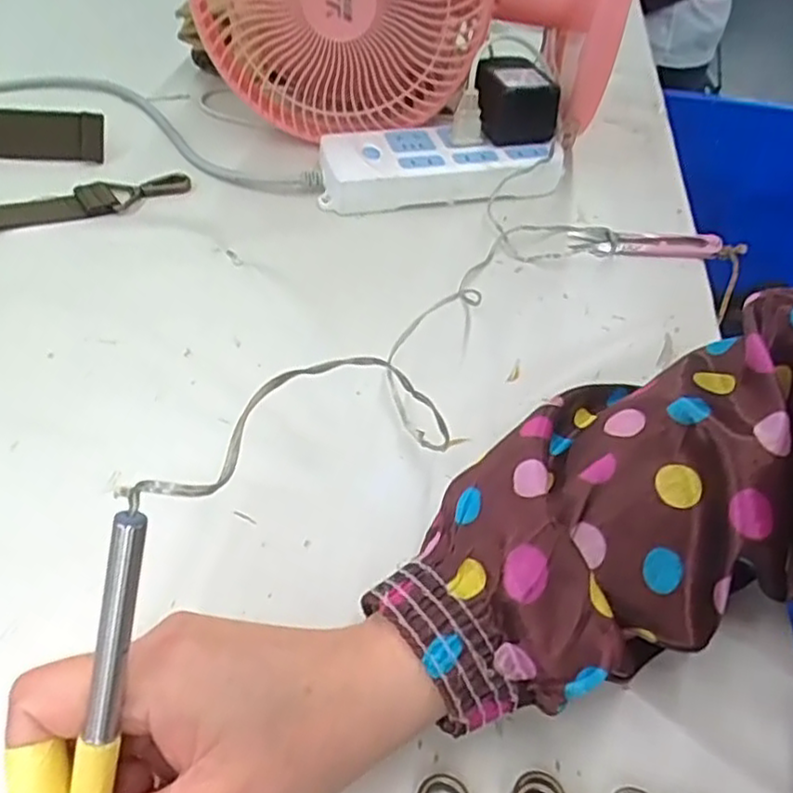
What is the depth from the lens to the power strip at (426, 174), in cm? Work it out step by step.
Opposite edges: (322, 176), (563, 153)
Physical span parallel to the image plane ~ 18.7 cm
Span in pixels = sqrt((563 - 322)**2 + (176 - 153)**2) = 242 px
Focal length ~ 690 px
Distance = focal length * physical span / span in pixels = 690 * 18.7 / 242 = 53.3 cm
